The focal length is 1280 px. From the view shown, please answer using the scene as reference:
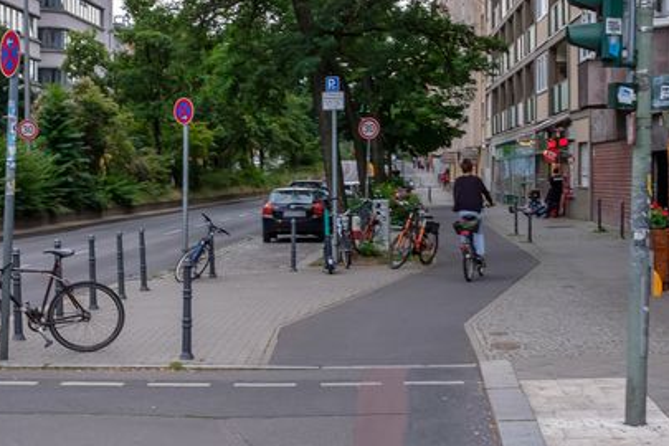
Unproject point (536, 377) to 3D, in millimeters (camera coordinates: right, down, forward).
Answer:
(1723, 1320, 10826)

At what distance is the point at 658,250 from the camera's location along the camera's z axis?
1909cm

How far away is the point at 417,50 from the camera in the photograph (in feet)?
87.0

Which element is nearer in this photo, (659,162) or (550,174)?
(659,162)

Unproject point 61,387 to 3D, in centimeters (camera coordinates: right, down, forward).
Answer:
(-228, 138, 1085)

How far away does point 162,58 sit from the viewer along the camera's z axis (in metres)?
62.9

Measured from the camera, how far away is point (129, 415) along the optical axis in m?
9.57

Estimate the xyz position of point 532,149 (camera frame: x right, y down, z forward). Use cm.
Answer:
(856, -318, 5493)

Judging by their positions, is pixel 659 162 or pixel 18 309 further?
pixel 659 162

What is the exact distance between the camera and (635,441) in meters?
8.17

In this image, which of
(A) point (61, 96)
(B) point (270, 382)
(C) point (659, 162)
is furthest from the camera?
(A) point (61, 96)

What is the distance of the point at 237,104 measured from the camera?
30.8 m

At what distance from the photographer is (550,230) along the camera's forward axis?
126 ft

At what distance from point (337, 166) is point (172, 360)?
46.5 ft

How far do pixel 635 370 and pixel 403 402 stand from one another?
2096 mm

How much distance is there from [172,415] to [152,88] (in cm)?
5482

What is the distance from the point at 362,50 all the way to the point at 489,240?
31.5ft

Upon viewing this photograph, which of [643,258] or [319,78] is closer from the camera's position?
[643,258]

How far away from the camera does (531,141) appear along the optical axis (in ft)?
182

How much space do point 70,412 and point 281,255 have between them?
61.7 ft

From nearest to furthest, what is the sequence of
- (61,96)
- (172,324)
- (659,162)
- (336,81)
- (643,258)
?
(643,258), (172,324), (336,81), (659,162), (61,96)

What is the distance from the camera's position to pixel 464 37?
2844 cm

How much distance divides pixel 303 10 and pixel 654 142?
542 inches
